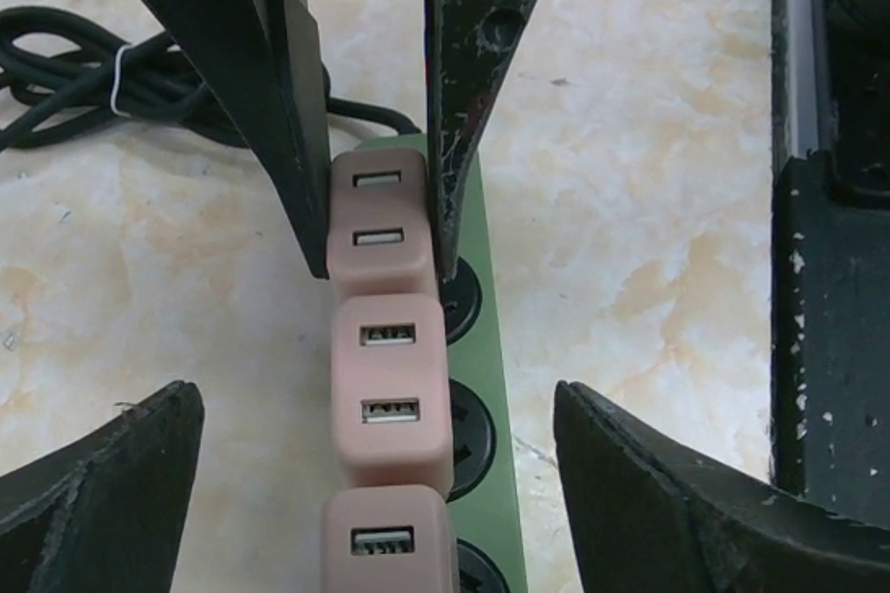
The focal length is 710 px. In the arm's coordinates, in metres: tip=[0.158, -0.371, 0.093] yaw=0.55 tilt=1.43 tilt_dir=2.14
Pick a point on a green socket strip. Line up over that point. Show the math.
Green socket strip: pixel (486, 520)
Spot straight below the gripper: (376, 406)
Offset right in the picture ~ 0.022 m
Offset up in the picture ~ -0.012 m
Picture right, in the arm's axes = (cos(yaw), sin(yaw)) = (cos(0.55), sin(0.55)) = (0.853, 0.523)
Picture up, in the arm's axes = (-sin(yaw), cos(yaw)) = (-0.523, 0.853)
Move = offset right * picture right + offset up * picture up = 0.022 * (0.853, 0.523) + (-0.012) * (-0.523, 0.853) = (0.025, 0.001) m
Target = tip + move = (0.158, -0.371) + (0.025, 0.001) = (0.183, -0.370) m
Distance to move = sqrt(0.025**2 + 0.001**2) = 0.025 m
Lined up before the move (within 0.02 m)? 0.025 >= 0.02, so no
